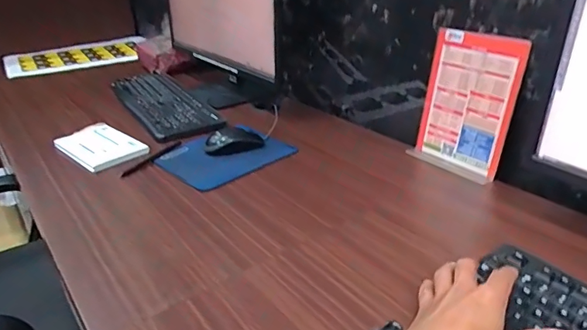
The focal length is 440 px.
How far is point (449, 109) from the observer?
0.74 meters

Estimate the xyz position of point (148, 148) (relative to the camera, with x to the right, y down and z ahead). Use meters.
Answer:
(-0.267, -0.030, 0.814)

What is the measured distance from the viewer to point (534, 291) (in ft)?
1.48

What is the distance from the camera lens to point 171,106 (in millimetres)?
975

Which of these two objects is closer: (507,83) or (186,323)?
(186,323)

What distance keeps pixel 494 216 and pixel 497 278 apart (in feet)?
1.07

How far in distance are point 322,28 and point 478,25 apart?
0.37 meters

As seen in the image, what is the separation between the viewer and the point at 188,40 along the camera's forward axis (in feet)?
4.03

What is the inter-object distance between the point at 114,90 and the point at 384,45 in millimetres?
775

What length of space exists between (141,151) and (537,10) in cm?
66.3

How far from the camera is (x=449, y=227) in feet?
2.40

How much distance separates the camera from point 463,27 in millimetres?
702

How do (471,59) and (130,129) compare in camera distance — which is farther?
(130,129)

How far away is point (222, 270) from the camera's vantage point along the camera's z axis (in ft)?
1.72

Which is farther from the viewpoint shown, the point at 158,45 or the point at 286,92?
the point at 158,45

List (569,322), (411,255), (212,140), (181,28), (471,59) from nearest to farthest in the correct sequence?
(569,322), (411,255), (471,59), (212,140), (181,28)

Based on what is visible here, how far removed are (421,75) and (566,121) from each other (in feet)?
1.00

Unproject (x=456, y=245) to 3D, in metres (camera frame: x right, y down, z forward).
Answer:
(0.266, 0.131, 0.723)

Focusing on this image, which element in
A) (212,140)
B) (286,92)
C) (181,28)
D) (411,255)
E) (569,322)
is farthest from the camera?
(181,28)

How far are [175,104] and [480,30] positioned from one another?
2.065ft

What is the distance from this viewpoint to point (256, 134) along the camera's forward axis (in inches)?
32.98

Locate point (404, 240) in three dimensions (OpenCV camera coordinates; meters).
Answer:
(0.155, 0.106, 0.624)

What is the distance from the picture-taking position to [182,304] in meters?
0.47
